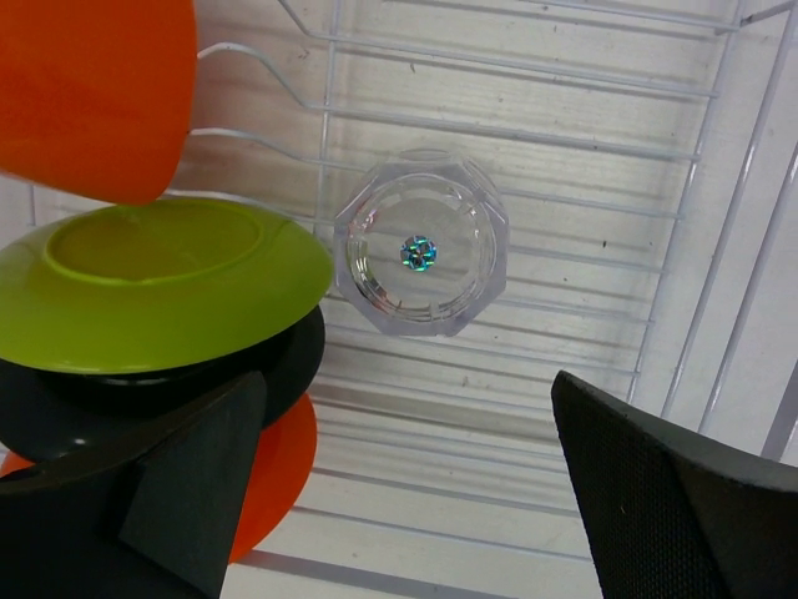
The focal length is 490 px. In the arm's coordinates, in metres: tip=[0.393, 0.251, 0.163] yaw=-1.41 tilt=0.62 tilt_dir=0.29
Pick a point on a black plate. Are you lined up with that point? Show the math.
Black plate: pixel (56, 414)
Going straight down, the gripper lands at: (414, 330)
Error right in the image ≈ -0.138 m
Error up in the image ≈ -0.033 m
Image right, in the arm's axes = (cos(yaw), sin(yaw)) = (cos(-1.41), sin(-1.41)) = (0.160, -0.987)
Image up, in the arm's axes = (-sin(yaw), cos(yaw)) = (0.987, 0.160)
Move = error right × image right + error up × image up = -0.138 × (0.160, -0.987) + (-0.033) × (0.987, 0.160) = (-0.055, 0.131) m
Target = tip + move = (0.393, 0.251) + (-0.055, 0.131) = (0.338, 0.382) m
Length of the move = √((-0.055)² + 0.131²) = 0.142 m
Lined up (within 0.02 m)? 0.142 ≥ 0.02, so no
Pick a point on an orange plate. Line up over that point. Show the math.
Orange plate: pixel (97, 71)
Going straight down, the gripper lands at: (414, 330)
Error right in the image ≈ -0.114 m
Error up in the image ≈ 0.092 m
Image right, in the arm's axes = (cos(yaw), sin(yaw)) = (cos(-1.41), sin(-1.41)) = (0.160, -0.987)
Image up, in the arm's axes = (-sin(yaw), cos(yaw)) = (0.987, 0.160)
Move = error right × image right + error up × image up = -0.114 × (0.160, -0.987) + 0.092 × (0.987, 0.160) = (0.073, 0.127) m
Target = tip + move = (0.393, 0.251) + (0.073, 0.127) = (0.466, 0.378) m
Length of the move = √(0.073² + 0.127²) = 0.146 m
Lined up before the move (within 0.02 m)? 0.146 ≥ 0.02, so no
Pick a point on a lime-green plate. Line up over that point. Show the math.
Lime-green plate: pixel (167, 283)
Going straight down, the gripper lands at: (414, 330)
Error right in the image ≈ -0.091 m
Error up in the image ≈ 0.017 m
Image right, in the arm's axes = (cos(yaw), sin(yaw)) = (cos(-1.41), sin(-1.41)) = (0.160, -0.987)
Image up, in the arm's axes = (-sin(yaw), cos(yaw)) = (0.987, 0.160)
Move = error right × image right + error up × image up = -0.091 × (0.160, -0.987) + 0.017 × (0.987, 0.160) = (0.002, 0.093) m
Target = tip + move = (0.393, 0.251) + (0.002, 0.093) = (0.395, 0.344) m
Length of the move = √(0.002² + 0.093²) = 0.093 m
Lined up before the move (within 0.02 m)? 0.093 ≥ 0.02, so no
